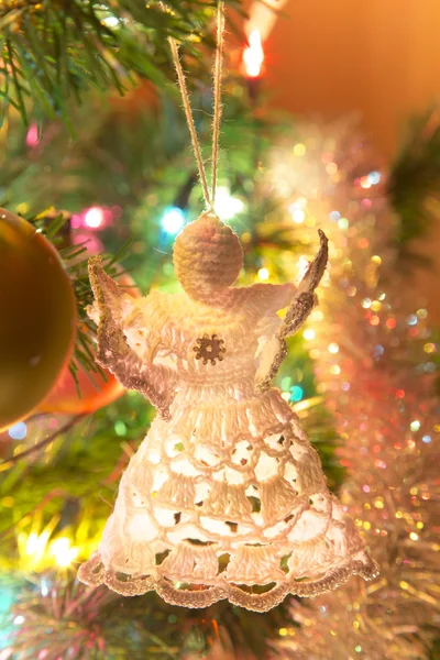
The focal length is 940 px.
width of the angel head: 2 cm
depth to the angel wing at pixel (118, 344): 23 cm
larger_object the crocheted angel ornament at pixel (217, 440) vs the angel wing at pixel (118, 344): the crocheted angel ornament
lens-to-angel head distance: 24 cm
